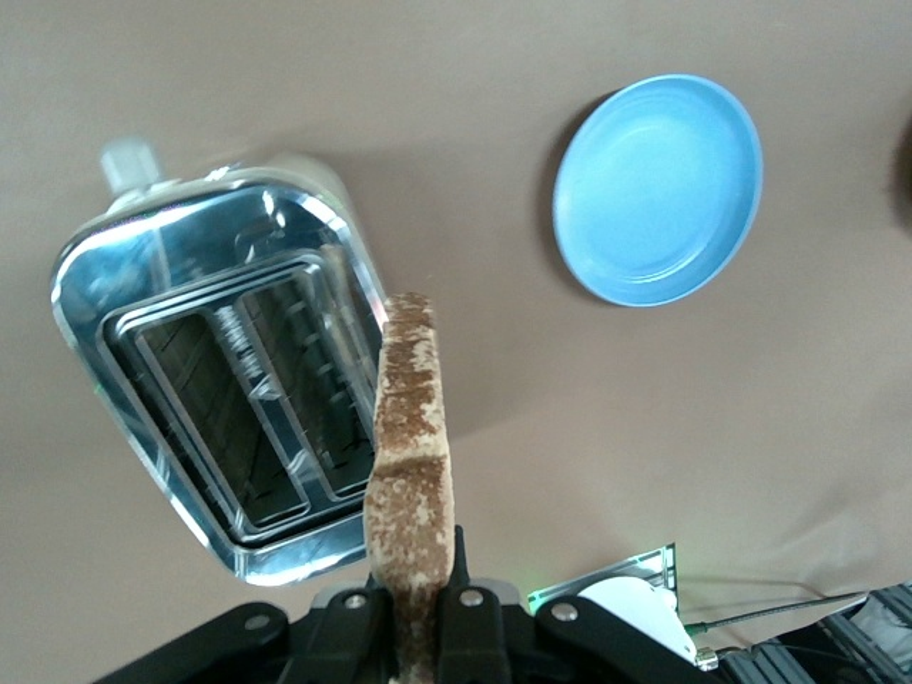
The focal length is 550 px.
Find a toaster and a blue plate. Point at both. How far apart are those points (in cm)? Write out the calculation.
Toaster: at (217, 305), depth ≈ 27.9 cm
Blue plate: at (660, 177), depth ≈ 49.5 cm
Gap across the image ≈ 33.1 cm
Depth gap = 49.5 − 27.9 = 21.6 cm
Total distance = √(gap across the image² + depth gap²) = √(33.1² + 21.6²) = 39.5 cm
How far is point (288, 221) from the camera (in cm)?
27.2
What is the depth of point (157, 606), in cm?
55.2
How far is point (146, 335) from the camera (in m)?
0.280
